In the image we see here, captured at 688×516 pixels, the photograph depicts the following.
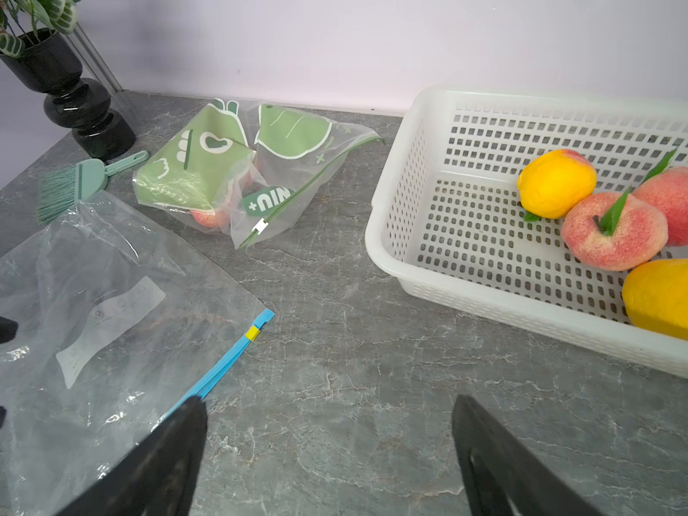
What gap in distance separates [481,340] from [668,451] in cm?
14.8

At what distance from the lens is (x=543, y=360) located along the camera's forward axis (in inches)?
11.56

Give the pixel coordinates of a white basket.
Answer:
[425, 179]

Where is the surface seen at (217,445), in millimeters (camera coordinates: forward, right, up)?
(274, -122, -167)

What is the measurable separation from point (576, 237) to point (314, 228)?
29.2 cm

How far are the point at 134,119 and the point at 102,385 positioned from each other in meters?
0.539

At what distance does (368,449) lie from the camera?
26.5 cm

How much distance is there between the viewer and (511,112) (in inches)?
13.79

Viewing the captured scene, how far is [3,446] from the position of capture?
0.934ft

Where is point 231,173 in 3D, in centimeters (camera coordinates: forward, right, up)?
(36.9, -14.9, 10.4)

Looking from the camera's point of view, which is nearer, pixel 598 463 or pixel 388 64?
pixel 598 463

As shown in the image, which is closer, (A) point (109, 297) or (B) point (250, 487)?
(B) point (250, 487)

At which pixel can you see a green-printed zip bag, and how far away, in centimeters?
[224, 174], 36.8 centimeters

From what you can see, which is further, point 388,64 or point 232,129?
point 388,64

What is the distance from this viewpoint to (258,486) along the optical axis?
0.256 metres

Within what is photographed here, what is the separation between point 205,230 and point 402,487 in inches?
14.37

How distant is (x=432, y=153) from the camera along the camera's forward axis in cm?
40.4

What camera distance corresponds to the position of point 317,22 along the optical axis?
46.5 centimetres

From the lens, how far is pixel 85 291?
37.7cm
